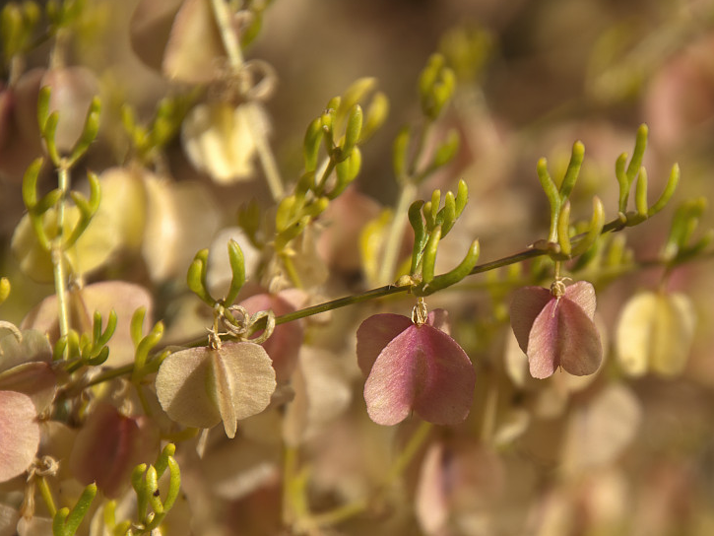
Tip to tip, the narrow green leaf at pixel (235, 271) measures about 1.1 cm.
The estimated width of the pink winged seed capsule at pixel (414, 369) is 2.4 cm.
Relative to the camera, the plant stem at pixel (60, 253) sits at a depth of 23.4 cm.
